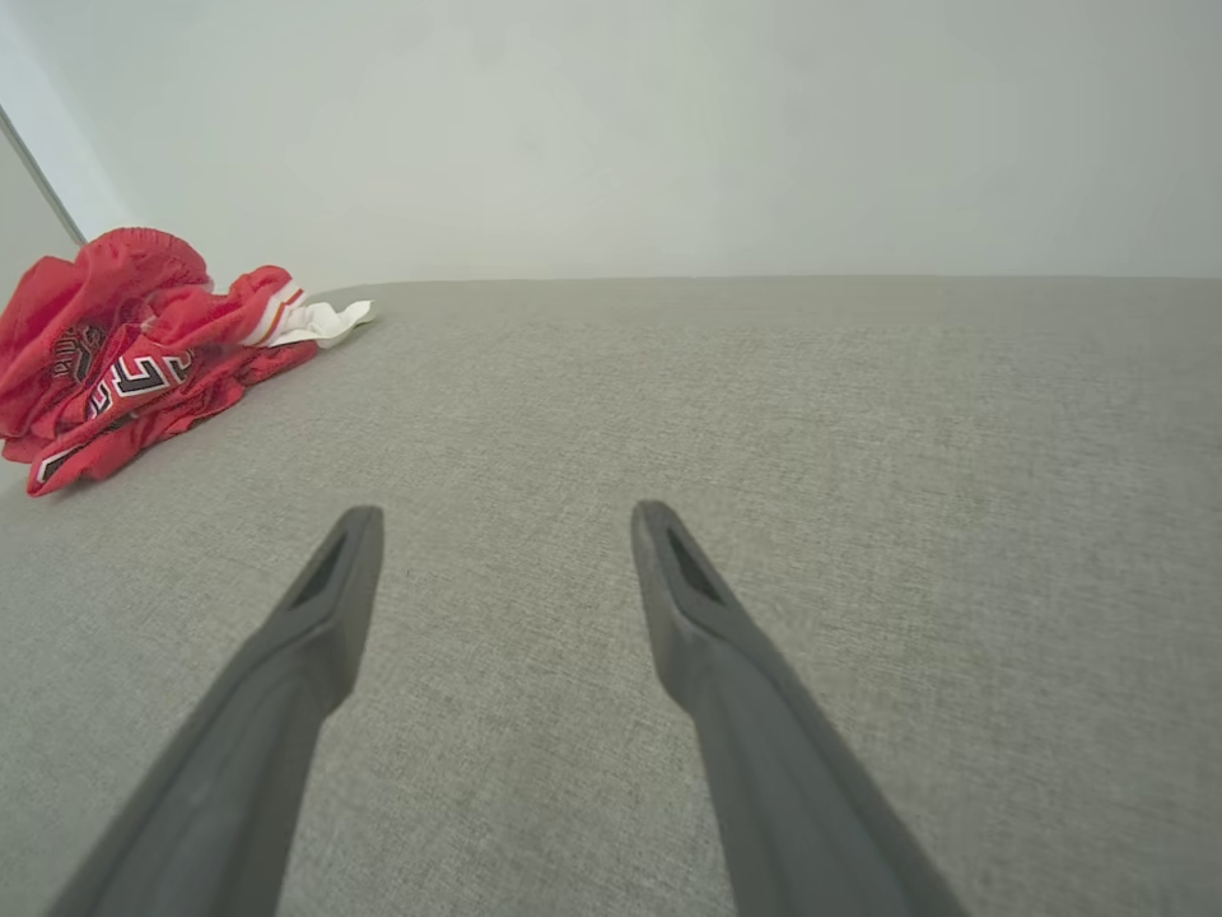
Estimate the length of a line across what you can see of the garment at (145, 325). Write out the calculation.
Real size ≈ 12.7 cm
Opposite edges: (96, 238), (201, 422)
Apparent size = √((201 − 96)² + (422 − 238)²) = 212 px
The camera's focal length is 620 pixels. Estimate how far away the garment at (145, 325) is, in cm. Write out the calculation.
Distance = focal length × real size ÷ apparent size = 620 × 12.7 ÷ 212 = 37.1 cm
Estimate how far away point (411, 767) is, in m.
0.181
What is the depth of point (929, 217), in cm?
44.6
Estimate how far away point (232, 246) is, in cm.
87.9
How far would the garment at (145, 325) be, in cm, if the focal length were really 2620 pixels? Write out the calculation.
Distance = focal length × real size ÷ apparent size = 2620 × 12.7 ÷ 212 = 157.0 cm
